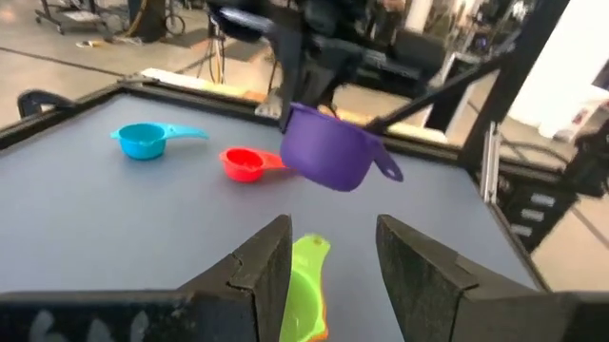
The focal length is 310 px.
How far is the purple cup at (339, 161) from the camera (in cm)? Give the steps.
Actual size ≈ 4.5 cm
Edge pixels: (329, 187), (354, 125)
Size in the image = √((354 − 329)² + (187 − 125)²) = 67 px
Depth = focal length × actual size ÷ size in the image = 310 × 4.5 ÷ 67 = 20.8 cm
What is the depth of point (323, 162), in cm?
20.3
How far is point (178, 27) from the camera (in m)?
4.084
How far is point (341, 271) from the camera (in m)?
0.344
